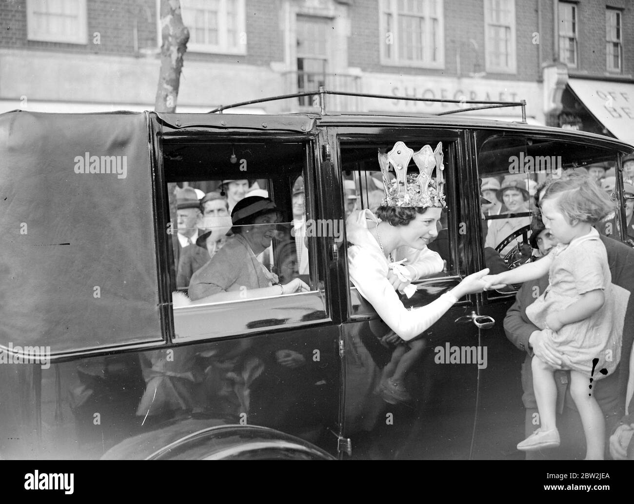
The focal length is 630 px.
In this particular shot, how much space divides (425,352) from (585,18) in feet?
21.6

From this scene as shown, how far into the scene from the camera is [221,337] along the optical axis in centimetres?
241

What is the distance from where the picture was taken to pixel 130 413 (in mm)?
2270

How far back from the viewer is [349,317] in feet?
8.64

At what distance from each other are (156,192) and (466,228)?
1421 mm

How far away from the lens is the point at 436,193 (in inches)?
113

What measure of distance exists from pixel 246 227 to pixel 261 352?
0.64 meters

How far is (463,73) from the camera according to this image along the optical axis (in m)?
12.0

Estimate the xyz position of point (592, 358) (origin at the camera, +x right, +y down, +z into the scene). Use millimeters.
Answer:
(1195, 461, 2744)

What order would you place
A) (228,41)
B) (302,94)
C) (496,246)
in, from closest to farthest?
1. (302,94)
2. (496,246)
3. (228,41)

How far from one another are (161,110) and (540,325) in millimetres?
4686

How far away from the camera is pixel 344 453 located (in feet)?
8.71

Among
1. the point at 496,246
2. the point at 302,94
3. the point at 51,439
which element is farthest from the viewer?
the point at 496,246

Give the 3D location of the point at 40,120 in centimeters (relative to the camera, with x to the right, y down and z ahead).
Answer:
(-97, -46, 222)

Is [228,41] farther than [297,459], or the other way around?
[228,41]

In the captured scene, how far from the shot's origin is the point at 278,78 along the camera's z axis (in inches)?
480

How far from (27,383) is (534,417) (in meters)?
2.15

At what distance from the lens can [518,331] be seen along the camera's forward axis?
2.92 metres

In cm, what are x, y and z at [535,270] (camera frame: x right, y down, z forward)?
(97, 8, 282)

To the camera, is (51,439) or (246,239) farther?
(246,239)

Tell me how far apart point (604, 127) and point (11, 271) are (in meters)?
8.83

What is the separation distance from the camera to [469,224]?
2.94m
